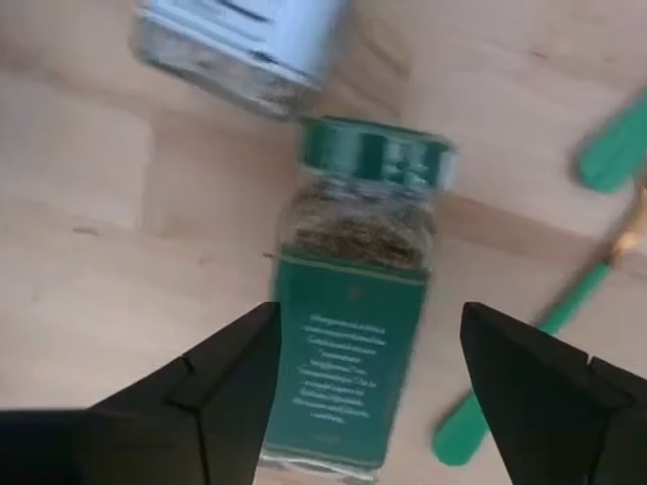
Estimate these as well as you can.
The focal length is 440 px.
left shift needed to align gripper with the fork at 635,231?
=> no
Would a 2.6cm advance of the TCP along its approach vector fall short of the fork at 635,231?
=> yes
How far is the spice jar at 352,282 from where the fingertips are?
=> Looks like 0.012m.
